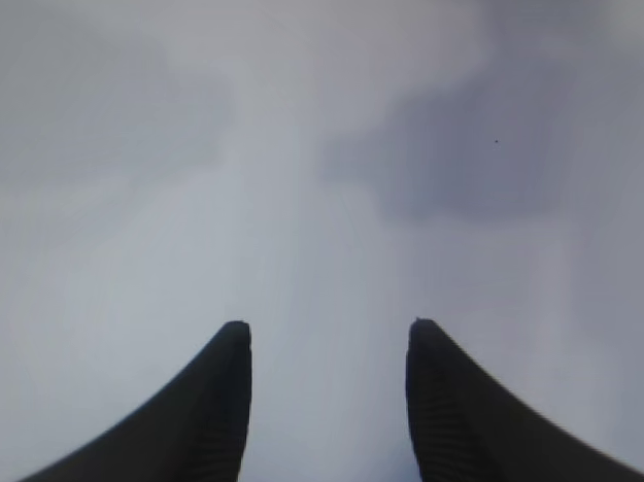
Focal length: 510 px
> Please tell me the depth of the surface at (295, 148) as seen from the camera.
That's 25.4 centimeters.
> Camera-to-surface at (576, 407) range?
28.2 centimeters, roughly.
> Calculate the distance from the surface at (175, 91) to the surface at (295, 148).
6.4 centimeters or so.
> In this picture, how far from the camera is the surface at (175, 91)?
Roughly 24.6 centimeters from the viewpoint.
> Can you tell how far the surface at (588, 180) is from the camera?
Roughly 26.6 centimeters.
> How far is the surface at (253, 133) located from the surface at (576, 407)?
~22.7 centimeters
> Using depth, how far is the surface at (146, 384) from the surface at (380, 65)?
My estimate is 20.2 centimeters.
